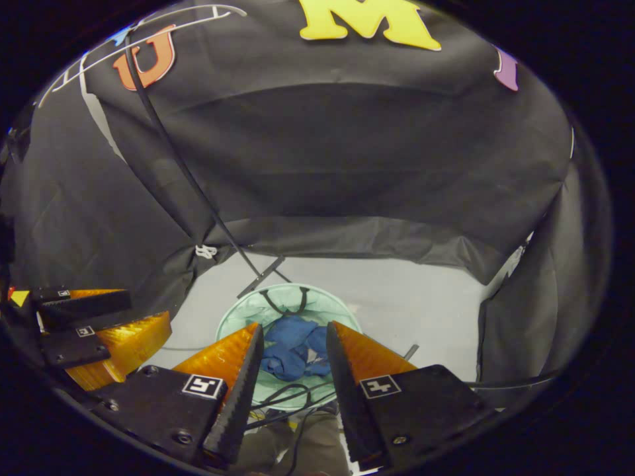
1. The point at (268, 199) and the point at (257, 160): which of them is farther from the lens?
the point at (268, 199)
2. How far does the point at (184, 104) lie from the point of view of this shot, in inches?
~14.6 in
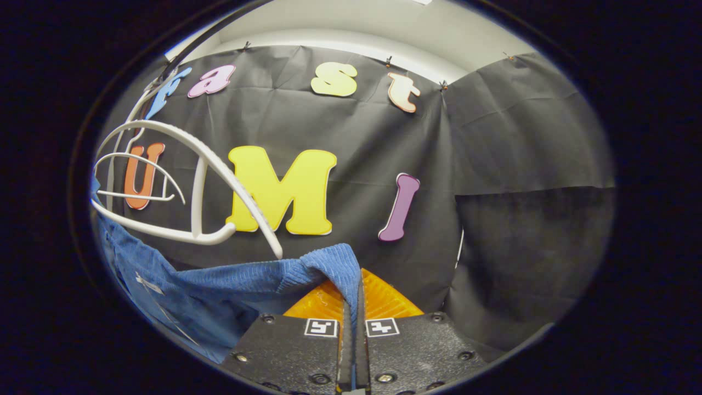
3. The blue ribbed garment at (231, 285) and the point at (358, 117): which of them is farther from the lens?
the point at (358, 117)
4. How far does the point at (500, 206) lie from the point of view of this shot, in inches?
~20.0 in
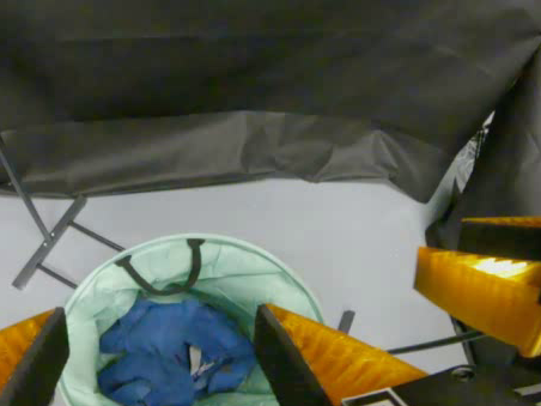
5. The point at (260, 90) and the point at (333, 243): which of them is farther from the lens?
the point at (333, 243)
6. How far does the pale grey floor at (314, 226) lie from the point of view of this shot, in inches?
~40.1 in
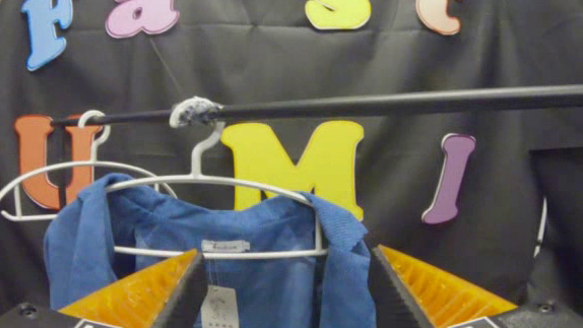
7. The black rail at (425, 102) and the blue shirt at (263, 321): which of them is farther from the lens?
the blue shirt
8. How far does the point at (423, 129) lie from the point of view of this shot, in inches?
~32.2 in
